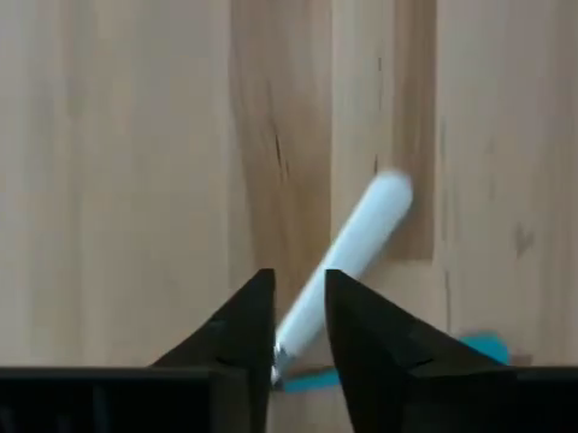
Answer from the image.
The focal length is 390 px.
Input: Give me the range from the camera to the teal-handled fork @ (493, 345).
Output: About 166 mm from the camera.
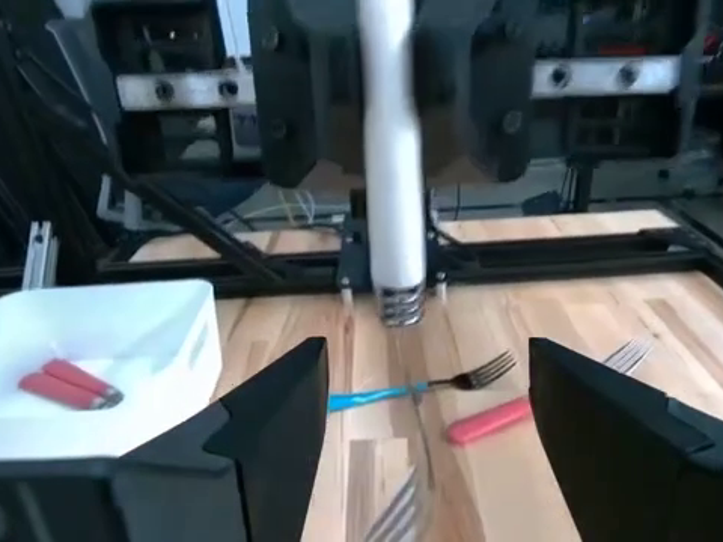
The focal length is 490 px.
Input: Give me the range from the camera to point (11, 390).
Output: About 439 mm from the camera.
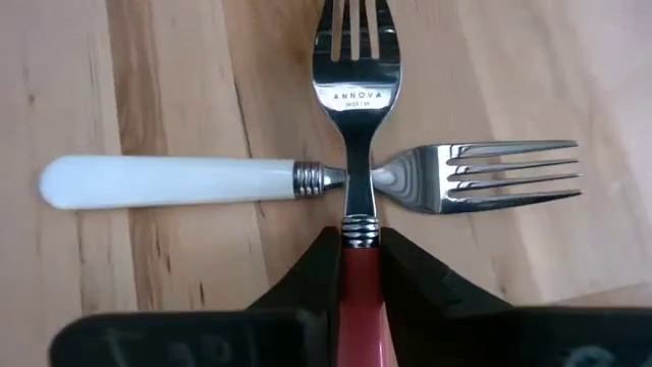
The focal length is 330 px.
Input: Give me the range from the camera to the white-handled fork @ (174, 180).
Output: About 104 mm from the camera.
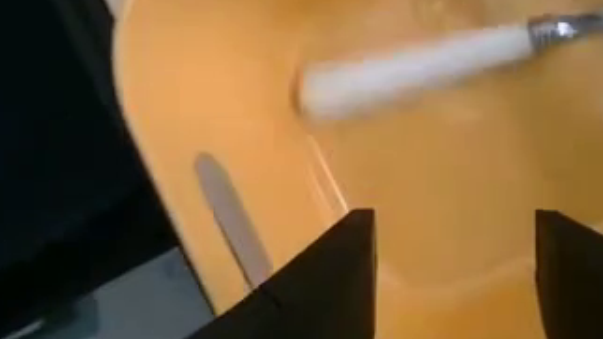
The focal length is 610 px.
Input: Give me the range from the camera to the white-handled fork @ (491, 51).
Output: About 194 mm from the camera.
